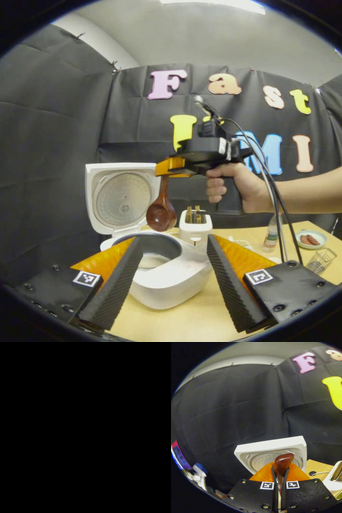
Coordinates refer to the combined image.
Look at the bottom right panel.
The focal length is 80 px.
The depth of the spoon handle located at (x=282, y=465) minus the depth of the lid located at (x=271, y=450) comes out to -7.6cm.
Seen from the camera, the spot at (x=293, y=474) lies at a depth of 7.9cm.
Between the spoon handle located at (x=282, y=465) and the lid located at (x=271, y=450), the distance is 7.6cm.
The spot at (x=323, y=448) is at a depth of 41.1cm.
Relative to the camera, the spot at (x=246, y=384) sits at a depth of 77.2cm.
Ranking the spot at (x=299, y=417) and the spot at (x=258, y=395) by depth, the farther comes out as the spot at (x=258, y=395).
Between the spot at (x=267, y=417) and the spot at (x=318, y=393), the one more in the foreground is the spot at (x=318, y=393).
